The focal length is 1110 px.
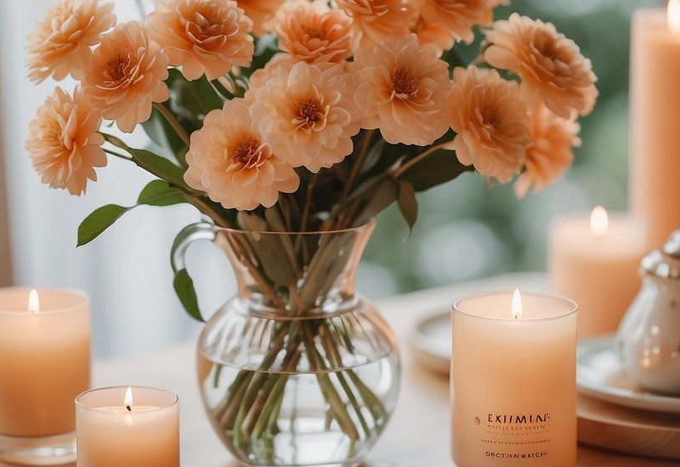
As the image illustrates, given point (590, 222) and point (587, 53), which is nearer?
point (590, 222)

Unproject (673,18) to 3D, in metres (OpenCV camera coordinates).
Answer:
(0.38, -0.25, 1.27)

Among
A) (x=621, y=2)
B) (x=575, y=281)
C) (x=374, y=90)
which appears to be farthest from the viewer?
(x=621, y=2)

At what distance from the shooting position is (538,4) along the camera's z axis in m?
4.35

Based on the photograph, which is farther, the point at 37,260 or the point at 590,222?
the point at 37,260

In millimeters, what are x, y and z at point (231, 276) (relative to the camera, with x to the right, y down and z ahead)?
(-175, 69, 1806)

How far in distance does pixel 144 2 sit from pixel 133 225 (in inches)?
13.0

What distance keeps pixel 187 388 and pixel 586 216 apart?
1.73 feet

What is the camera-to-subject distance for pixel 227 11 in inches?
28.5

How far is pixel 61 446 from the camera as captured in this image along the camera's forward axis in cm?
88

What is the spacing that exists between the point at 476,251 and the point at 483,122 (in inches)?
147

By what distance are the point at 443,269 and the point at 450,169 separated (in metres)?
3.57

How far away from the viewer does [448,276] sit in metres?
4.39

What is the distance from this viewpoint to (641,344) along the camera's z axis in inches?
36.7

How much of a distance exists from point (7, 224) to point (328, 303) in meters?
0.68

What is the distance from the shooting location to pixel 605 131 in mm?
4350

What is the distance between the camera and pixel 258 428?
0.85 meters

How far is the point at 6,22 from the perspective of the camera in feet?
4.73

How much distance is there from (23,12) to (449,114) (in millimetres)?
902

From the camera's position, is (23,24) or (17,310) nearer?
(17,310)

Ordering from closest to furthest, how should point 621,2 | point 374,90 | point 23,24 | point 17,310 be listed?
point 374,90
point 17,310
point 23,24
point 621,2

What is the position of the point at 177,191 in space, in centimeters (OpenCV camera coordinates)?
(-12, -3, 81)

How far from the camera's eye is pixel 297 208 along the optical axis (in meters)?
0.83
